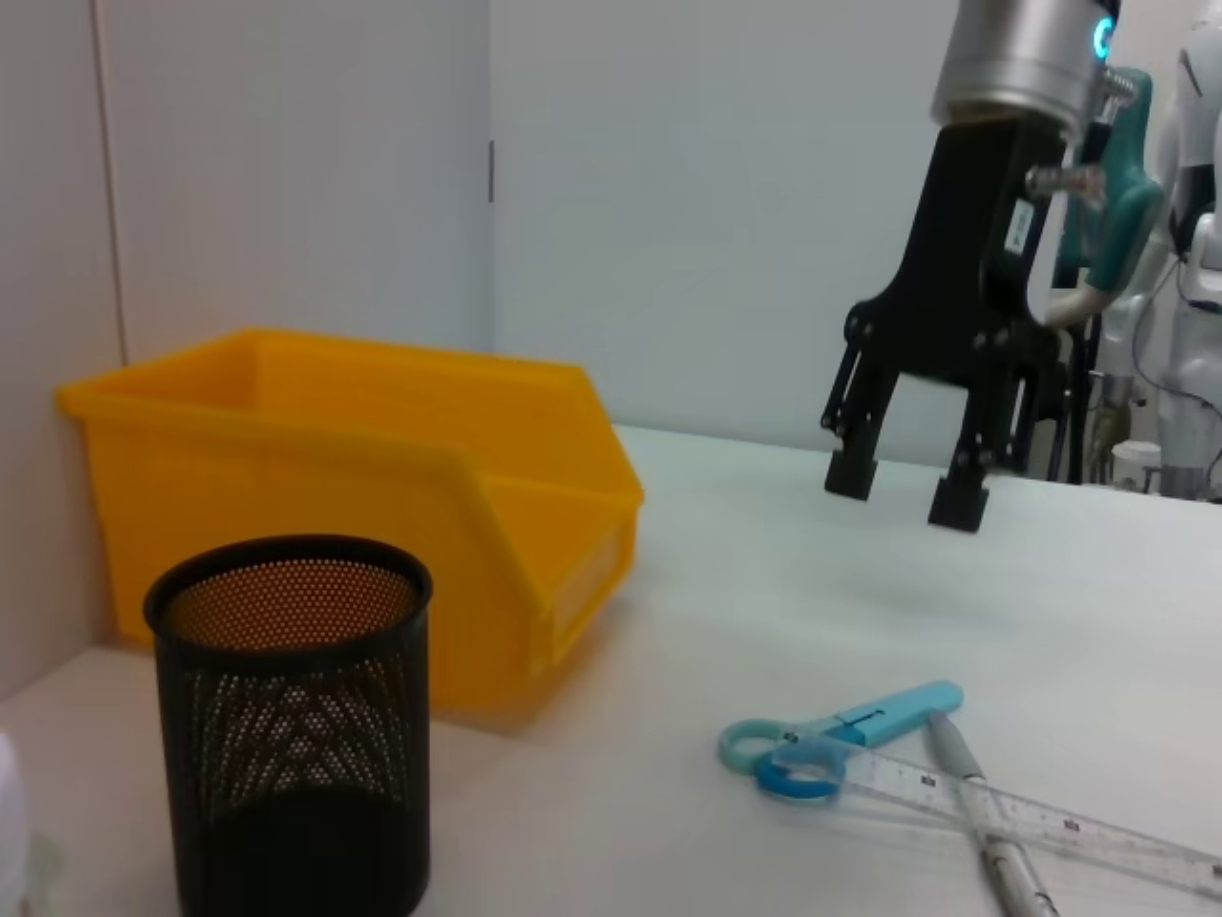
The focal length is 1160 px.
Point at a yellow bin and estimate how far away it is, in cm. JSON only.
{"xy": [482, 507], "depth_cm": 43.8}
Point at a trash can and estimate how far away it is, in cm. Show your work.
Position in the image: (337, 654)
Endpoints: (163, 726), (426, 726)
Span in the image = 426 - 163 = 263 px
Actual span ≈ 7.5 cm
Depth = focal length * actual span / span in the image = 1160 * 7.5 / 263 = 33.1 cm
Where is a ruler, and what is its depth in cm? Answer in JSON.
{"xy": [863, 772], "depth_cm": 44.5}
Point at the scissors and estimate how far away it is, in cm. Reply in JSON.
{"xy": [749, 744], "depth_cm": 46.8}
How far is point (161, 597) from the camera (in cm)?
34.6
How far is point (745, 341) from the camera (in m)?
0.854
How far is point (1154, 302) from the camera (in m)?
2.013
